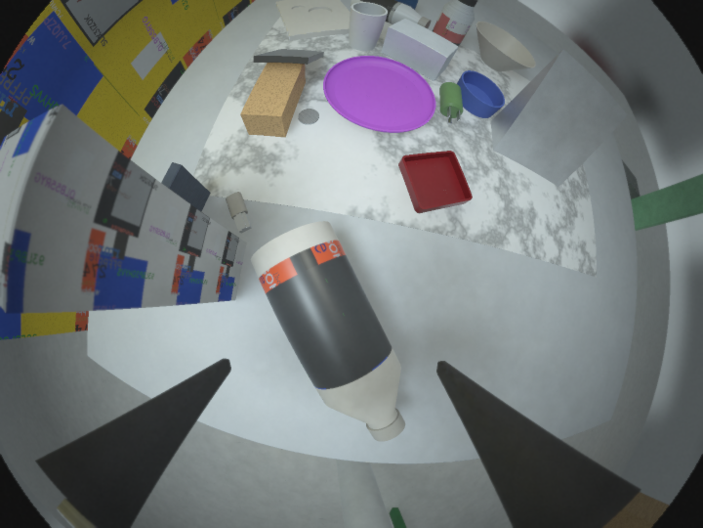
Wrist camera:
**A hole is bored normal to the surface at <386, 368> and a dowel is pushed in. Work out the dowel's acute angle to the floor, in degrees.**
about 52°

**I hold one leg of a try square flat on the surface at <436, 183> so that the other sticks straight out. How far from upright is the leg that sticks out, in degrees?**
about 0°

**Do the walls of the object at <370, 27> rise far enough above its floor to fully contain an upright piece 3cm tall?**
yes

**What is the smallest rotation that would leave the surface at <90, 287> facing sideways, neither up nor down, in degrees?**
about 0°

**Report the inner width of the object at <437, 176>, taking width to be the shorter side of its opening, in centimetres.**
about 5cm

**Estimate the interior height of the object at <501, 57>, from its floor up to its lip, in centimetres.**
about 5cm

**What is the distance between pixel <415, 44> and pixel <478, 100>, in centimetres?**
about 11cm

